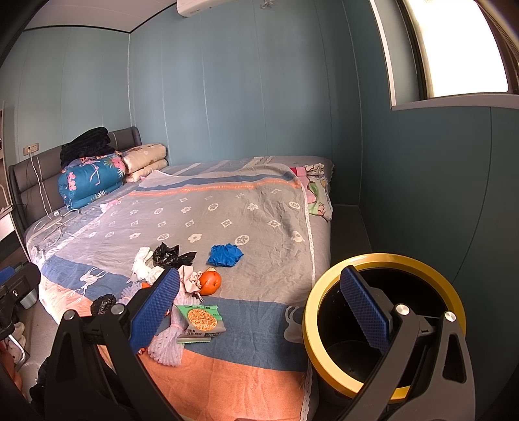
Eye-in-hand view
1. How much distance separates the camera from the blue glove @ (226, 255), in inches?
18.0 in
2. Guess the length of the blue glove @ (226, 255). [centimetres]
8.4 cm
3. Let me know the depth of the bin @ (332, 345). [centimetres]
26.4 cm
